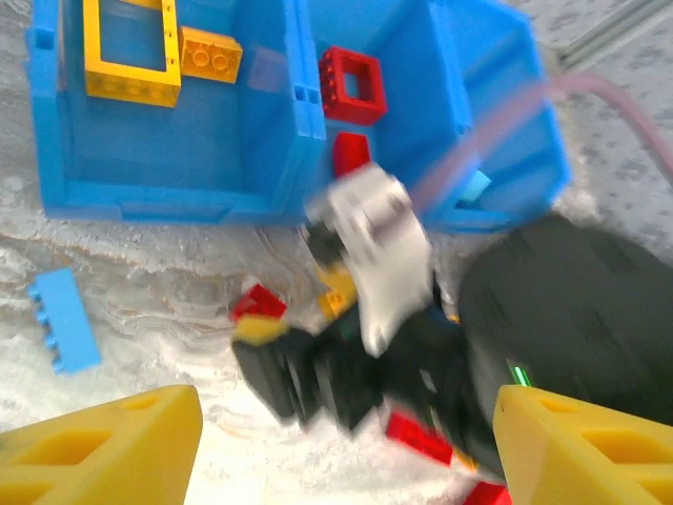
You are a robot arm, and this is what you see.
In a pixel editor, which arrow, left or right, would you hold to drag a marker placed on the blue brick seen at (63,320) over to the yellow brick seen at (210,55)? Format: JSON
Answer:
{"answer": "right"}
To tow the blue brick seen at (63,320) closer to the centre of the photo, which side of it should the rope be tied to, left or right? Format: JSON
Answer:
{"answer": "right"}
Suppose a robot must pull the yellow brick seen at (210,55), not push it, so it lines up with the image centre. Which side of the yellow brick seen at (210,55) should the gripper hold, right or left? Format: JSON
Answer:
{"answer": "right"}
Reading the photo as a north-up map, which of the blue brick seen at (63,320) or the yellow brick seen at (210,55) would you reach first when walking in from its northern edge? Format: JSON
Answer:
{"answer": "the yellow brick"}
